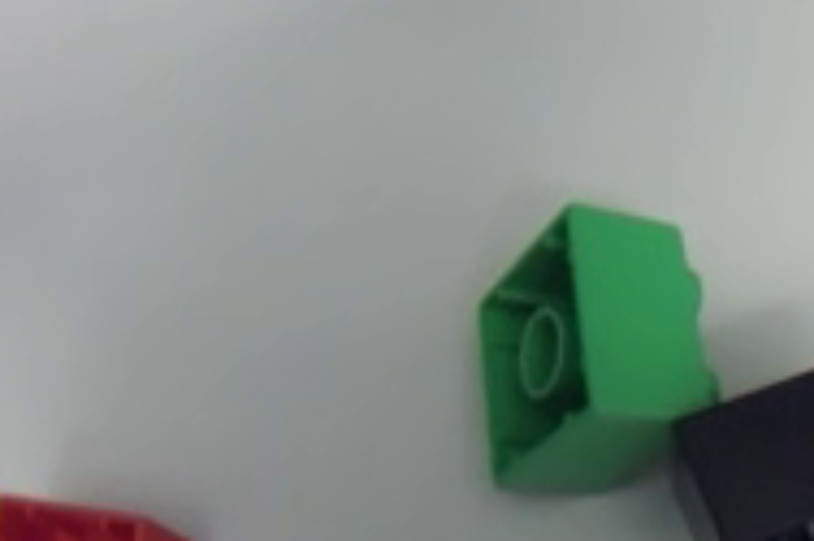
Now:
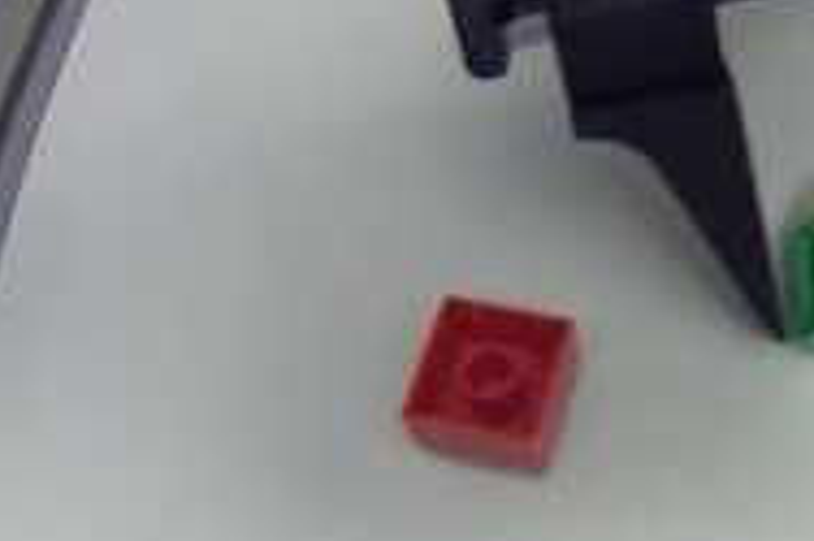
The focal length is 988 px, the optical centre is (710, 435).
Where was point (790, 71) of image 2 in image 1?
[511, 29]
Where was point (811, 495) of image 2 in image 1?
out of view
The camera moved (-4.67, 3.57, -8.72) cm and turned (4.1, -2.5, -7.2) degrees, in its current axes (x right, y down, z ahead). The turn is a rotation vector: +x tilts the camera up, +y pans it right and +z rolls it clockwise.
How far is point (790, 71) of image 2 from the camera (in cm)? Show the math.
Same point in image 1: (511, 29)
Lens distortion: too large to triangulate
Estimated depth ≈ 28.2 cm
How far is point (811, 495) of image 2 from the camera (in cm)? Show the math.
Same point in image 1: out of view, so can't triangulate
Estimated depth ≈ 23.0 cm
